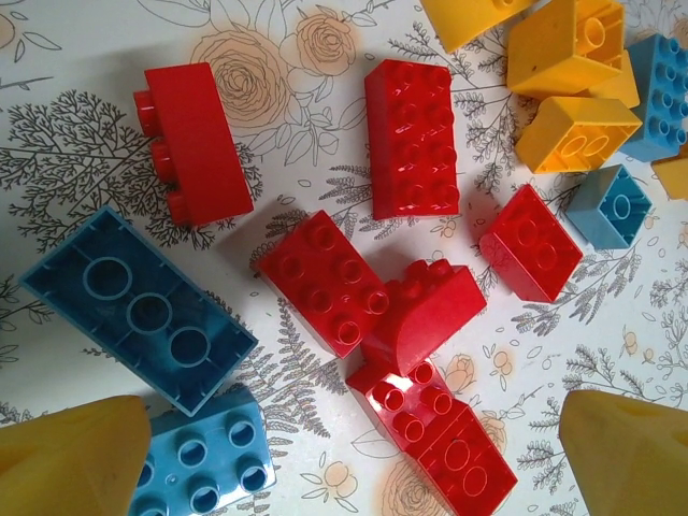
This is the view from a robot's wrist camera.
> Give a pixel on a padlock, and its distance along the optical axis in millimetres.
I don't see a padlock.
> Point to a small blue brick.
(x=205, y=459)
